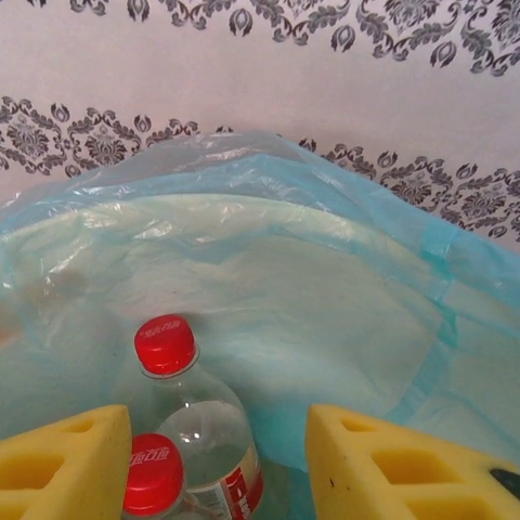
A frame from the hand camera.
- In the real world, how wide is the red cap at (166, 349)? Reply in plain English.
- The breadth of the red cap at (166, 349) is about 0.028 m.
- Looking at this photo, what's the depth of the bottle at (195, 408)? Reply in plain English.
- The bottle at (195, 408) appears at a camera distance of 0.218 m.
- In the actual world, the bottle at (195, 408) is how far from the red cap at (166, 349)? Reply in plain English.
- Straight-line distance, the bottle at (195, 408) to the red cap at (166, 349): 0.039 m.
